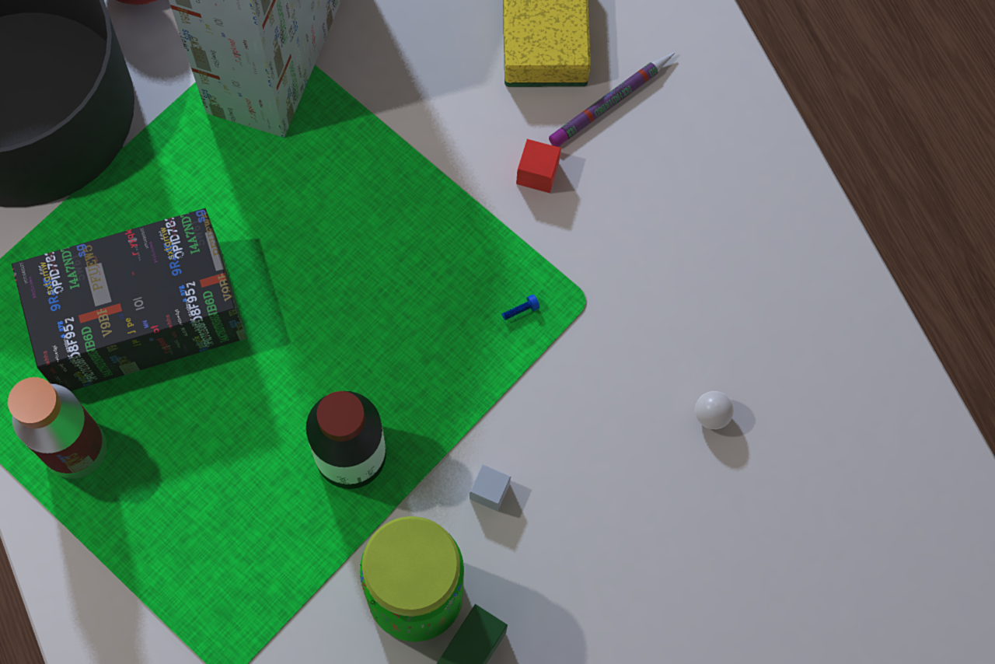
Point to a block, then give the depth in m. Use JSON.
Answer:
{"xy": [490, 487], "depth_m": 1.061}

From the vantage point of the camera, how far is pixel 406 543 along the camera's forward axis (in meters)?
0.956

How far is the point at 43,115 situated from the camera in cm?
116.4

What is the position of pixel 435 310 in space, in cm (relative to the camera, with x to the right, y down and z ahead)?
(-4.5, -1.6, 112.4)

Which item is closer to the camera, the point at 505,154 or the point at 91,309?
the point at 91,309

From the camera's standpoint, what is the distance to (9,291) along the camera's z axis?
1.121 meters

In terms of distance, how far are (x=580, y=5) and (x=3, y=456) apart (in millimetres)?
536

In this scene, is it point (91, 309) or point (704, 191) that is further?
point (704, 191)

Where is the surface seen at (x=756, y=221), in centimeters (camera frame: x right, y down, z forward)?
(19.3, -8.2, 115.6)

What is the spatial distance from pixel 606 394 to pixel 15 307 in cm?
43.0

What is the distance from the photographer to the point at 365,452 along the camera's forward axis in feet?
3.323

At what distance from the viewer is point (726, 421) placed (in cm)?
108.3

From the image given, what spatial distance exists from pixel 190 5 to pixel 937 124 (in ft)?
4.889

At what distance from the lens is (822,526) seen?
1080 millimetres

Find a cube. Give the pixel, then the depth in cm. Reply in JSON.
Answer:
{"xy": [538, 166], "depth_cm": 113.7}

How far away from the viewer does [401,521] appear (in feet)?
3.151

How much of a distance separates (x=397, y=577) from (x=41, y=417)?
245 millimetres

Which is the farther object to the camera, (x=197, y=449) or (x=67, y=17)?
(x=67, y=17)

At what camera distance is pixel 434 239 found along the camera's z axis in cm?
114.3
